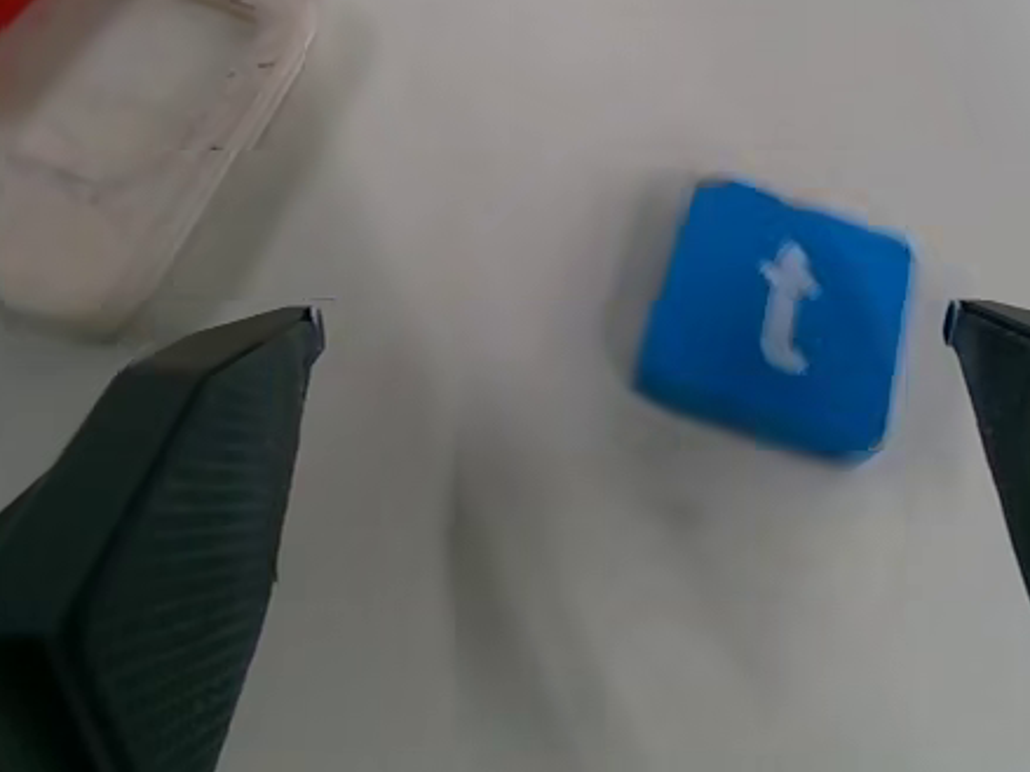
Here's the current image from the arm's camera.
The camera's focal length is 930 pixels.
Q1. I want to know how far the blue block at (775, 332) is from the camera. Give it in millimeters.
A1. I'd say 129 millimeters.

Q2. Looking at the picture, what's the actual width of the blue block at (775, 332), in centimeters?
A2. Roughly 3.4 centimeters.

